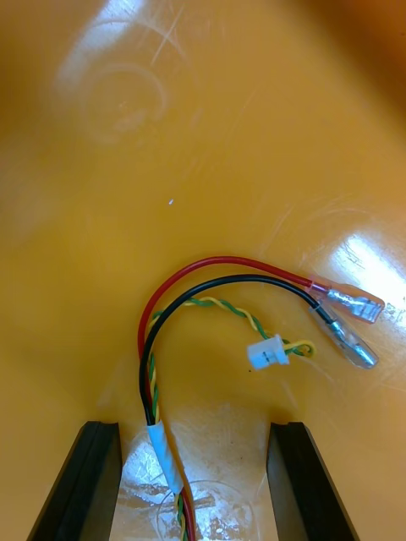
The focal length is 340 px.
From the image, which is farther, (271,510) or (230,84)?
(271,510)

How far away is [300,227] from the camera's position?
90 millimetres

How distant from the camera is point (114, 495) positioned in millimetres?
96

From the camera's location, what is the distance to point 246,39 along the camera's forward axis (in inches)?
3.18

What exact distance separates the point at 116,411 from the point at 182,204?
0.064 m

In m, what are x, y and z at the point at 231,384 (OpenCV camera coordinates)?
(0.010, 0.033, 0.098)

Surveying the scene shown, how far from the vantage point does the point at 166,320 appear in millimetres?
94

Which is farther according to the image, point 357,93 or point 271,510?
point 271,510

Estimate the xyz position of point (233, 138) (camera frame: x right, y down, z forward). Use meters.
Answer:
(0.010, -0.034, 0.085)

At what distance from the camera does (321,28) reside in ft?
0.264

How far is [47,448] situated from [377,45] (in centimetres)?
14.5

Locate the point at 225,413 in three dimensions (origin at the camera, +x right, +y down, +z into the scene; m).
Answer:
(0.009, 0.043, 0.100)

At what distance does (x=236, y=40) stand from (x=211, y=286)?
61mm

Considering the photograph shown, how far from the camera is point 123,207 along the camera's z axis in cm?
8.9

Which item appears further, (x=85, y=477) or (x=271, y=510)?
(x=271, y=510)

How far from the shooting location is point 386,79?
0.082 metres

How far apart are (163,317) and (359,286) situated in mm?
55

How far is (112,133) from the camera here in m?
0.085

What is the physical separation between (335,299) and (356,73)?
2.29 inches

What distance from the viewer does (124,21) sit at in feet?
0.262

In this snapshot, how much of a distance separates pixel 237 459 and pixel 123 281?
0.066 meters
